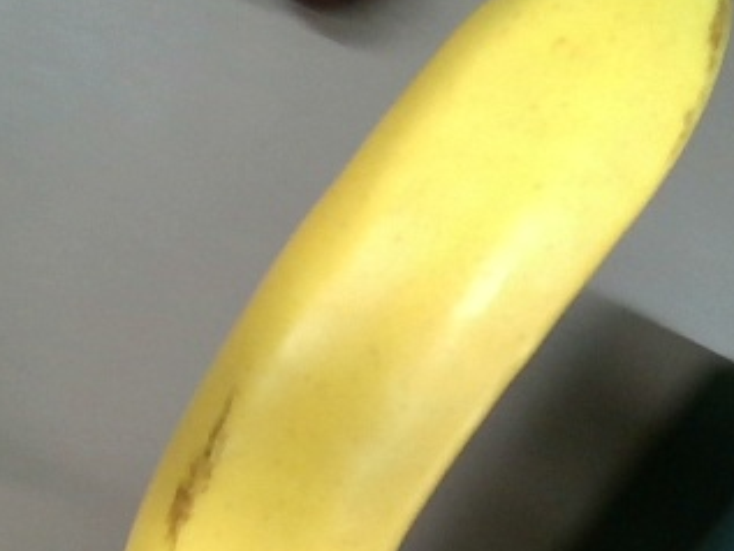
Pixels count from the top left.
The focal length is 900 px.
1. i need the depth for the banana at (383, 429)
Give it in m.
0.118
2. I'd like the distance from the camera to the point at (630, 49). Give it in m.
0.122
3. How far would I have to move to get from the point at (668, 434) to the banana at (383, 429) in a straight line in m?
0.309
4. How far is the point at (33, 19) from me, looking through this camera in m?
0.366
